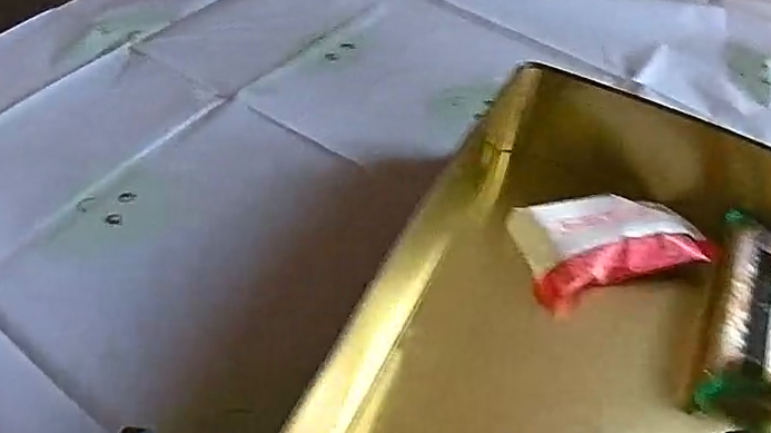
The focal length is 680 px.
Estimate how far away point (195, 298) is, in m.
0.24
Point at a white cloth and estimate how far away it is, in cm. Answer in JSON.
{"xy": [135, 208], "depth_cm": 27.1}
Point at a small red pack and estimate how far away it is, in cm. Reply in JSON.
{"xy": [580, 243], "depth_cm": 27.1}
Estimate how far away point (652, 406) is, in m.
0.24
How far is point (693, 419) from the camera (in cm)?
23.9
